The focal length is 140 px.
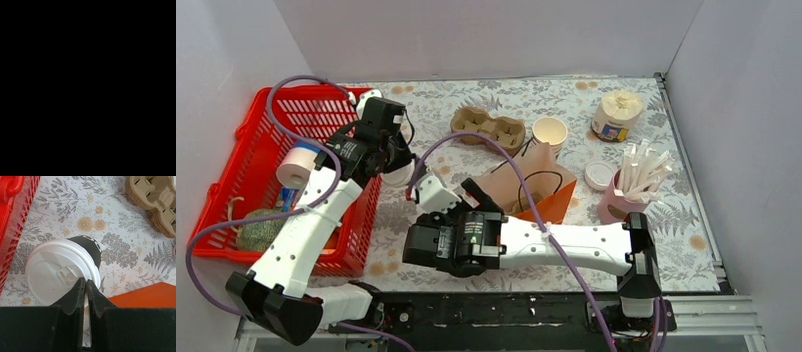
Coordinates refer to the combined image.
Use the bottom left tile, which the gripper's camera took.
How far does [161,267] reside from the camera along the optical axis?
0.450m

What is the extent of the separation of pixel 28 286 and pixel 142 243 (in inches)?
14.06

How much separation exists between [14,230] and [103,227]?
0.226m

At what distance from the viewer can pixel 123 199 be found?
1.293ft

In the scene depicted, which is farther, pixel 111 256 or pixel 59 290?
pixel 111 256

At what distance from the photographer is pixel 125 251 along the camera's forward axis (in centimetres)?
41.4

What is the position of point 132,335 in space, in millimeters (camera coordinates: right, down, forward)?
(9, 14, 29)

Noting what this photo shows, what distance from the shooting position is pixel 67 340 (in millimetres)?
45

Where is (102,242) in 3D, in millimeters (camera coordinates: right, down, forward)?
(39, -59, 395)

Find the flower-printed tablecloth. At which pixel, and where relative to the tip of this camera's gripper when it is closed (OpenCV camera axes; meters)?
(120, 224), offset (0.091, -0.130, 0.251)

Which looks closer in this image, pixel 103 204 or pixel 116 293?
pixel 103 204

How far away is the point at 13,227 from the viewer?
9.04 inches

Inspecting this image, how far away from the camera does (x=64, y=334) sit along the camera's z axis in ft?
0.134

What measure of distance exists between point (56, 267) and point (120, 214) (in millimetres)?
312

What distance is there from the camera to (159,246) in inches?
17.28

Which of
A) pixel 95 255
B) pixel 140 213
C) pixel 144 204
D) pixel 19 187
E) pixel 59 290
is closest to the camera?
pixel 19 187

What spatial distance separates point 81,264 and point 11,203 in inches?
3.32

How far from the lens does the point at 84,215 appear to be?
14.77 inches
